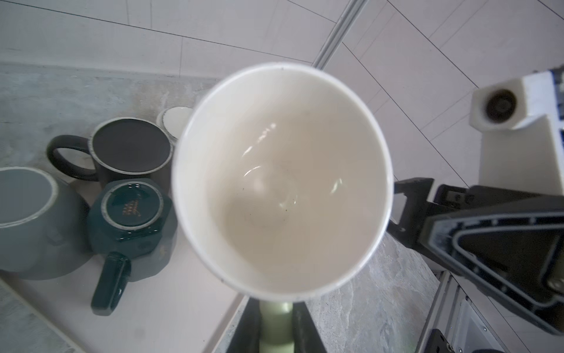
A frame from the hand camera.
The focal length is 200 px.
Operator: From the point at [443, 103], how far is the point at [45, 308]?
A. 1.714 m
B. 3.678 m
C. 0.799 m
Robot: C
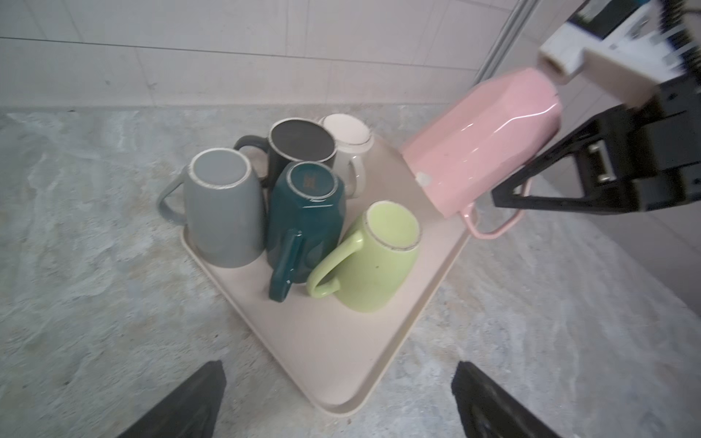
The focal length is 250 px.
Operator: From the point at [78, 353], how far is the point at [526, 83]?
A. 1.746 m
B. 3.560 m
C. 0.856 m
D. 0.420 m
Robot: D
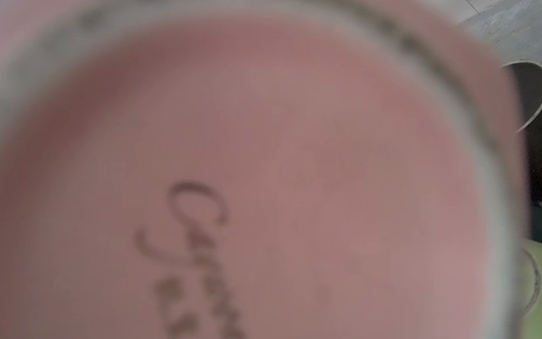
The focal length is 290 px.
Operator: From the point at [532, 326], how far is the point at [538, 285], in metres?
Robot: 0.021 m.
